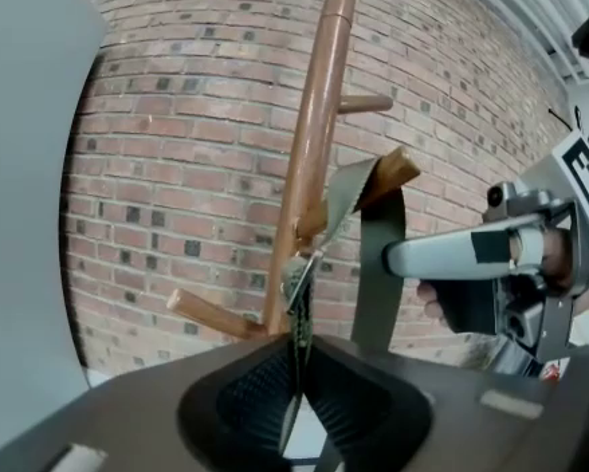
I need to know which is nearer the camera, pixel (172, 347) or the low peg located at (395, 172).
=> low peg located at (395, 172)
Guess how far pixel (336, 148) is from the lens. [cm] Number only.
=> 48.0
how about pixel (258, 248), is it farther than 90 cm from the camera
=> no
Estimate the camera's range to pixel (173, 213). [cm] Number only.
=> 46.0
